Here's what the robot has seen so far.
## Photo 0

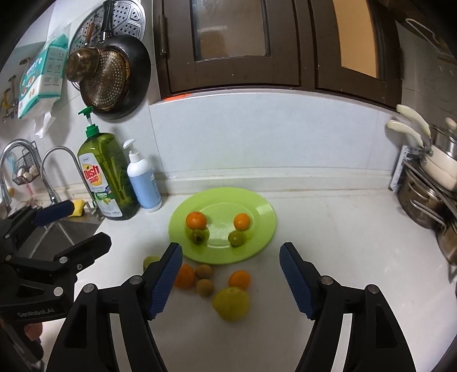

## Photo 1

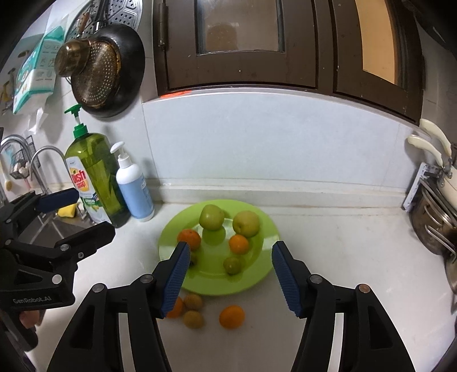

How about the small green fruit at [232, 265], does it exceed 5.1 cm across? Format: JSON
{"estimate": false}
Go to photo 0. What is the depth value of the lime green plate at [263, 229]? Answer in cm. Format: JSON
{"estimate_cm": 33.2}
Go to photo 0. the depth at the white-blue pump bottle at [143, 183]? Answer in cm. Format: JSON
{"estimate_cm": 36.7}
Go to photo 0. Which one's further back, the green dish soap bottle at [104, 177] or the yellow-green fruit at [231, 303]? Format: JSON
{"estimate": "green dish soap bottle"}
